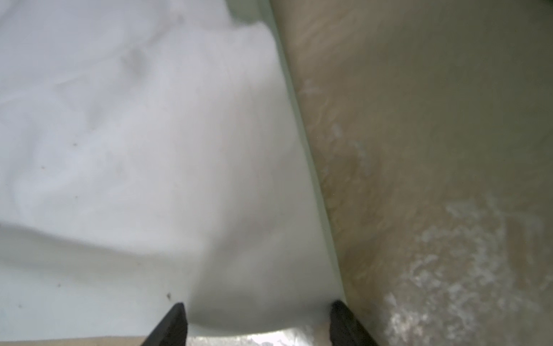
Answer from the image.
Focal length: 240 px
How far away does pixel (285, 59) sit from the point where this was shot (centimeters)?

The camera is 9.6 centimetres from pixel (285, 59).

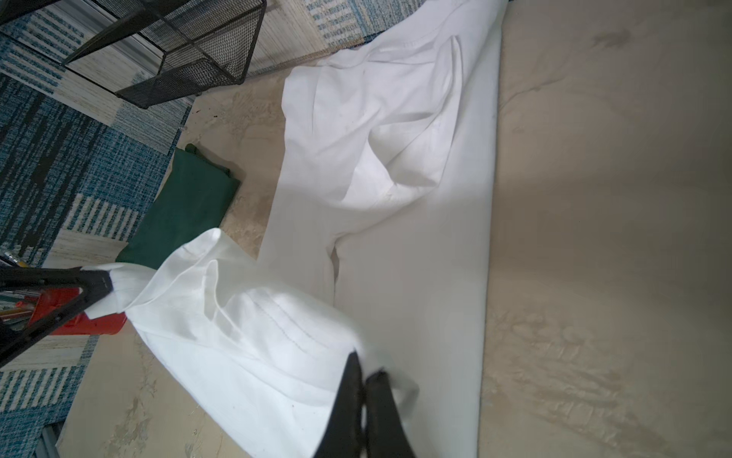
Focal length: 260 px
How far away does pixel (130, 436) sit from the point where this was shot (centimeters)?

The camera is 37.0 centimetres from pixel (130, 436).

